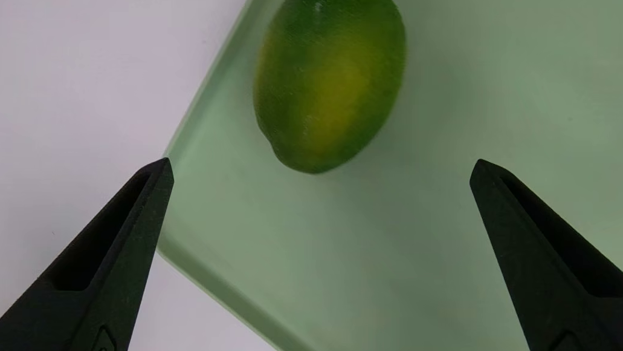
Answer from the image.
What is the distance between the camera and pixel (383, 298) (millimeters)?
~221 mm
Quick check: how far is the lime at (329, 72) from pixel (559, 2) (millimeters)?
~120 mm
